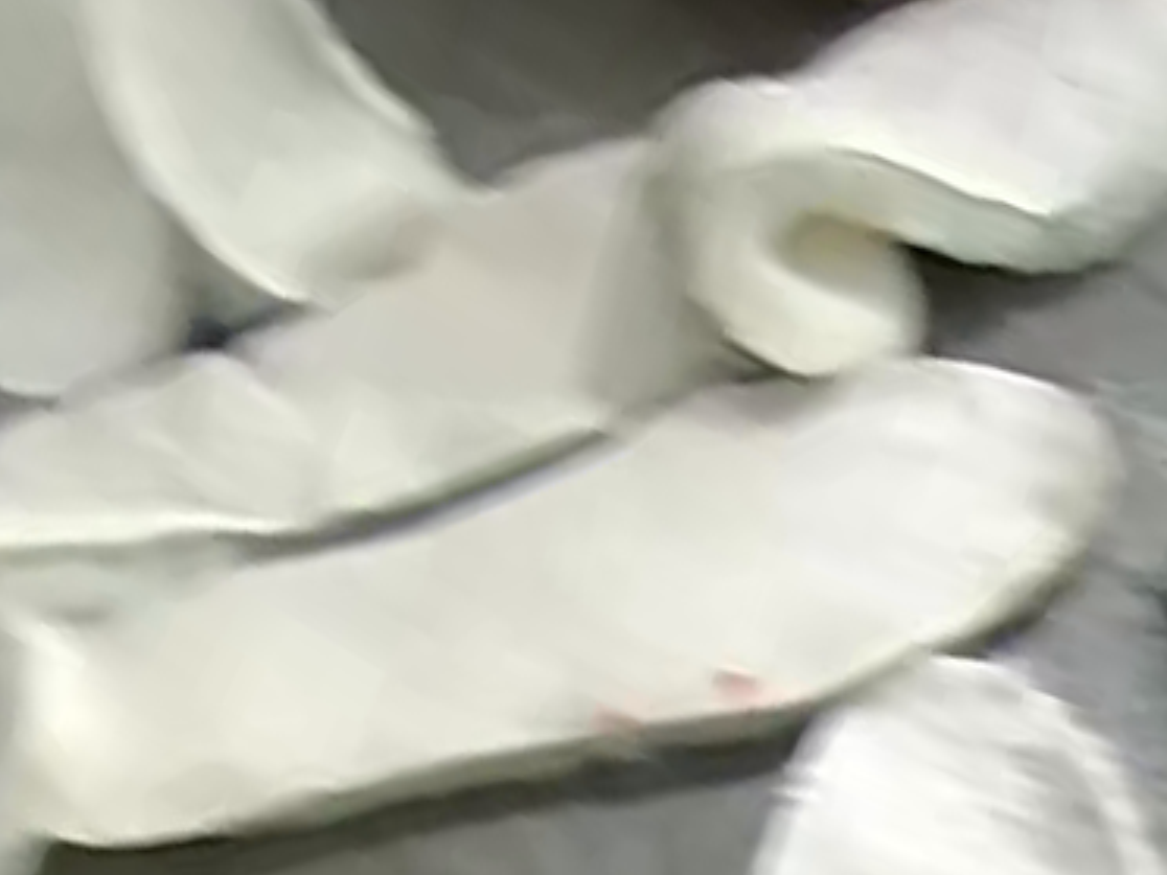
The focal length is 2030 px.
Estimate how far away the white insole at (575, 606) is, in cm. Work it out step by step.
Edges: (39, 814), (1111, 425)
True span ≈ 28.2 cm
Apparent span = √((1111 - 39)² + (814 - 425)²) = 1140 px
Depth = focal length · true span / apparent span = 2030 · 28.2 / 1140 = 50.2 cm
